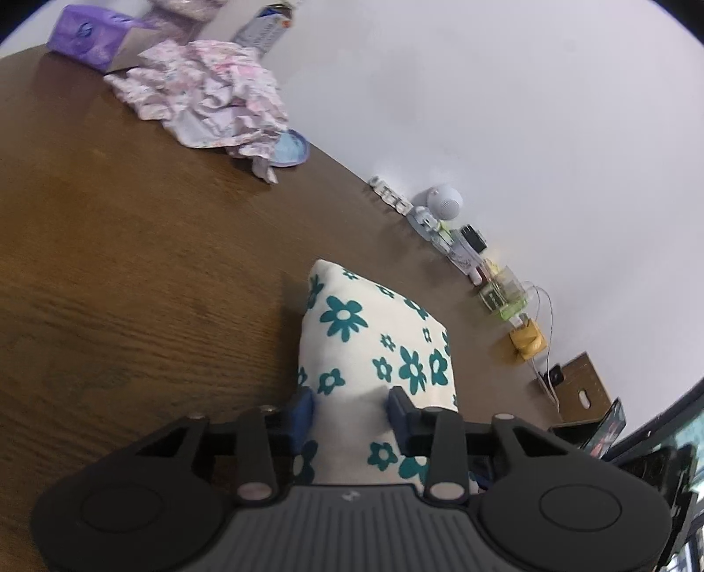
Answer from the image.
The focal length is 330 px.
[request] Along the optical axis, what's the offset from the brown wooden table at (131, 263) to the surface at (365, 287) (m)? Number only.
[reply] 0.052
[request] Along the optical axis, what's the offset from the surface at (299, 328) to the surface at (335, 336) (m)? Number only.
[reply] -0.055
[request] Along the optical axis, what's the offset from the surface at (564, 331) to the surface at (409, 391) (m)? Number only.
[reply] -1.043
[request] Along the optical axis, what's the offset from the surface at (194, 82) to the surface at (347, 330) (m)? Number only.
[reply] -0.079
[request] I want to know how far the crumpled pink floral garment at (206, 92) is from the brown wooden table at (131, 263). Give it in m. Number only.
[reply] 0.259
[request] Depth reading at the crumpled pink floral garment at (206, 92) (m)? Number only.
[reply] 0.280
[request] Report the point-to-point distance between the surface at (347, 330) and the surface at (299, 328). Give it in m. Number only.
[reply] 0.063
